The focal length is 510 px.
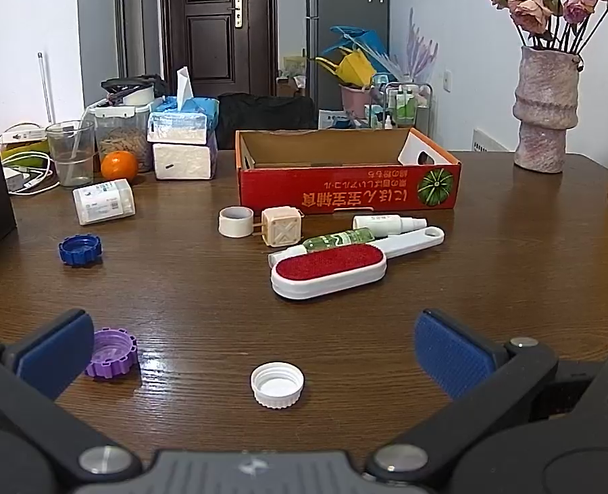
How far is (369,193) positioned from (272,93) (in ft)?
14.84

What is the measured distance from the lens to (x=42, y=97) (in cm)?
279.0

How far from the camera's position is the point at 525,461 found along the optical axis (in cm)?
6.0

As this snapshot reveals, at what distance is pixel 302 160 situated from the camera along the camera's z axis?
912 millimetres

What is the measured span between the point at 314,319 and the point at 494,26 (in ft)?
5.19

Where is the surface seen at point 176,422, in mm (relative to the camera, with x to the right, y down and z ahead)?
(-94, 135, 361)

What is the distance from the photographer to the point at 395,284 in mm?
552

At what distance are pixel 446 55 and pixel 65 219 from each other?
1.97 m

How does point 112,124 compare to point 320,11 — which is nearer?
point 112,124

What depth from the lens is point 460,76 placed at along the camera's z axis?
2.01 meters

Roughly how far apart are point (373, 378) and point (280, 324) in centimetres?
11.2

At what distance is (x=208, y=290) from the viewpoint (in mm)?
536

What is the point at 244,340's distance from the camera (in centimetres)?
46.0

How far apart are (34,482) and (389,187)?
0.69 metres

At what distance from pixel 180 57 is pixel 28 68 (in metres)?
2.31

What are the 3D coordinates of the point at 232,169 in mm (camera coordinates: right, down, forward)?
(-130, -140, 902)

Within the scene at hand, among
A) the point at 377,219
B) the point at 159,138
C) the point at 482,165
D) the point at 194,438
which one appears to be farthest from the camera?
the point at 482,165

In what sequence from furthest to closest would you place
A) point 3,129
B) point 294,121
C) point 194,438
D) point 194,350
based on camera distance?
point 3,129
point 294,121
point 194,350
point 194,438

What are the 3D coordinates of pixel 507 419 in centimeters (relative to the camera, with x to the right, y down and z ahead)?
(3.5, 3.0, 7.7)

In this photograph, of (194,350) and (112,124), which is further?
(112,124)

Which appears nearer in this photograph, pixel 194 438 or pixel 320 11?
pixel 194 438

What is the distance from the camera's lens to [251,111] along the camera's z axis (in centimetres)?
212.1

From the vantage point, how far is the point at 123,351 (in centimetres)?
41.5
